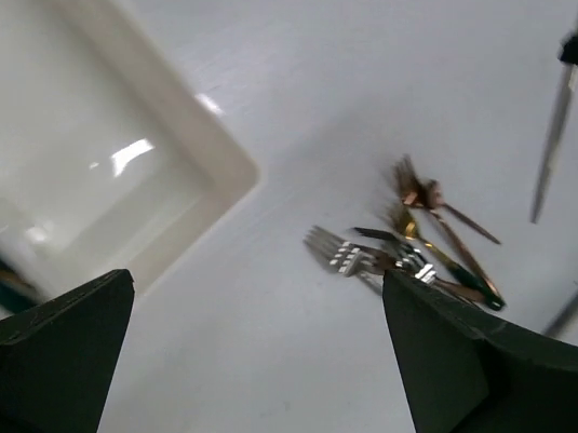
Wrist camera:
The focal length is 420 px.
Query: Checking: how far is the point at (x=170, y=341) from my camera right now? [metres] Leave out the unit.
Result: 0.338
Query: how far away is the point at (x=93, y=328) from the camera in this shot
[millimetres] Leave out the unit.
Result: 117
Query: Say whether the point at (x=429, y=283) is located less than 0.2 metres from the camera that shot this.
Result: no
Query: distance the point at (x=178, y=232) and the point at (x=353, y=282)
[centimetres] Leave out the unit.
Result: 17.0
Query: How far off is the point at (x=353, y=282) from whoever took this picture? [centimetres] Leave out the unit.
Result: 40.2
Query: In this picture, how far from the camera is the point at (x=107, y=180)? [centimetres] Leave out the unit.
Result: 32.1
